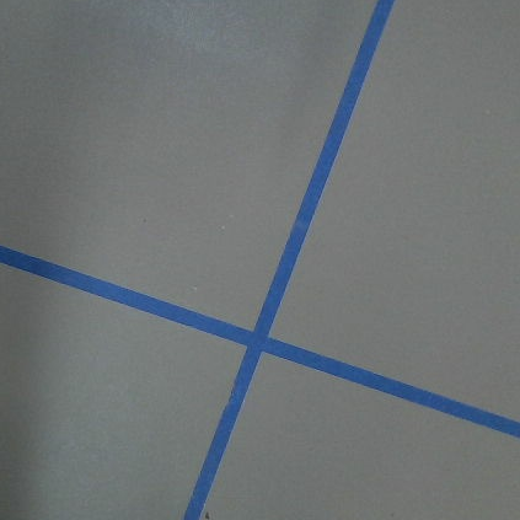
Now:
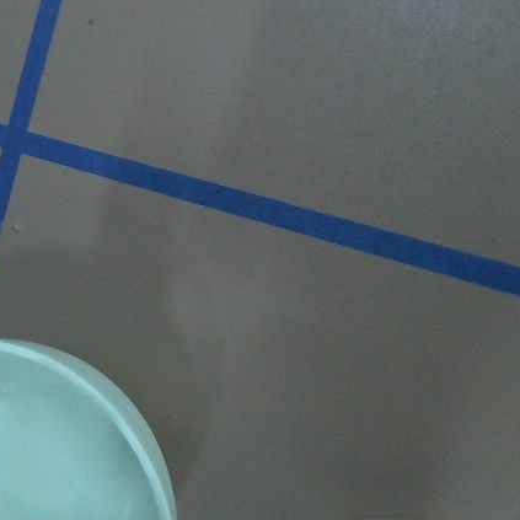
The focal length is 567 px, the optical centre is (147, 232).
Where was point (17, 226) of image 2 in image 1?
out of view
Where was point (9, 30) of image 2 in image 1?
out of view
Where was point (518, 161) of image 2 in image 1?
out of view
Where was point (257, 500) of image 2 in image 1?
out of view
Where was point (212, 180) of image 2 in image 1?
out of view
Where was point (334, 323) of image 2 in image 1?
out of view
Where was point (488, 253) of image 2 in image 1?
out of view
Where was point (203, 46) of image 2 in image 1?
out of view
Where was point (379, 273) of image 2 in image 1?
out of view
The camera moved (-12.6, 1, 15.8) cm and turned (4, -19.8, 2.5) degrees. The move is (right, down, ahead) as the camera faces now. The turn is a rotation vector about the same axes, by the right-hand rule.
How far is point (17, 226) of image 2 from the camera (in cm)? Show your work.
Match in image 1: out of view, so can't triangulate
Estimated depth ≈ 25.3 cm
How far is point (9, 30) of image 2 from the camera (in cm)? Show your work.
Match in image 1: out of view, so can't triangulate
Estimated depth ≈ 25.3 cm
